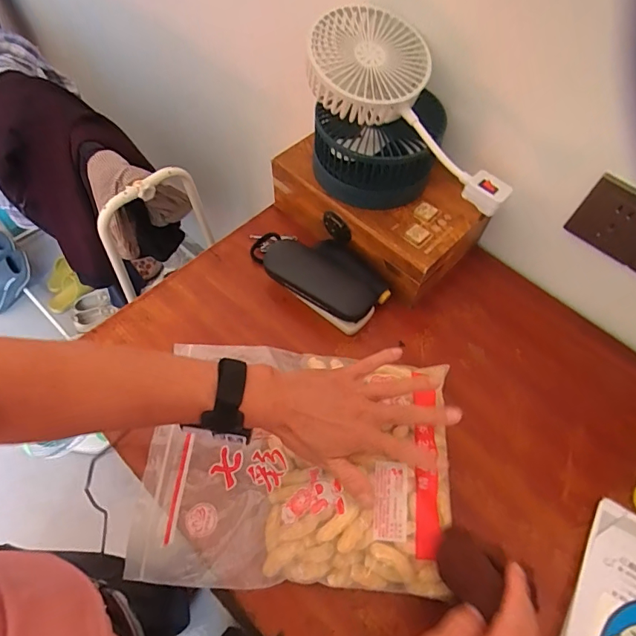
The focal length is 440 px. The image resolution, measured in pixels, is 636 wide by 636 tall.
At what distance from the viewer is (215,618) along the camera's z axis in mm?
1075

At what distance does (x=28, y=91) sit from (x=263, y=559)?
1019mm

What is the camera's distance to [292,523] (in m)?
0.434

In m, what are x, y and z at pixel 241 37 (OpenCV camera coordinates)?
(-0.197, -0.719, 1.129)

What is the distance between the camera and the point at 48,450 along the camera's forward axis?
111.1 cm

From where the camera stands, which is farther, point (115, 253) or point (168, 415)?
point (115, 253)

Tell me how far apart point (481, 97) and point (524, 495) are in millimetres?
486

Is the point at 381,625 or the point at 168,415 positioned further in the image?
the point at 381,625

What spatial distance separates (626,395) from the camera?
54.5 cm

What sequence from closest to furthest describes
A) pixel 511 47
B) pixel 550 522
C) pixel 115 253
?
pixel 550 522 < pixel 511 47 < pixel 115 253

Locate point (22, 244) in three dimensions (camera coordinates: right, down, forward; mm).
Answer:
(-1118, -280, 1668)

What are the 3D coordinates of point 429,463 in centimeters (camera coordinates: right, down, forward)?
(10.8, 14.1, 42.9)

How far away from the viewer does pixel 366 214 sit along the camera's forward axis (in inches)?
22.67

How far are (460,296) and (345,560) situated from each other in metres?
0.369

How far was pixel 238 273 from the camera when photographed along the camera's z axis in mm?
629

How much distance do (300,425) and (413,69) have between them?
433 mm

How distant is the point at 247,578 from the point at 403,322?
0.349 metres

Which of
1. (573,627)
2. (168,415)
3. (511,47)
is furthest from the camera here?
(511,47)

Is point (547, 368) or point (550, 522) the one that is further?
point (547, 368)

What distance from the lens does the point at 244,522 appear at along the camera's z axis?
0.447m

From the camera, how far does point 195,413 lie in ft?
1.237

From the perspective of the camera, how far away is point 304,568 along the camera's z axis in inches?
16.64

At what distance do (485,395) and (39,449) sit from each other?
42.73 inches
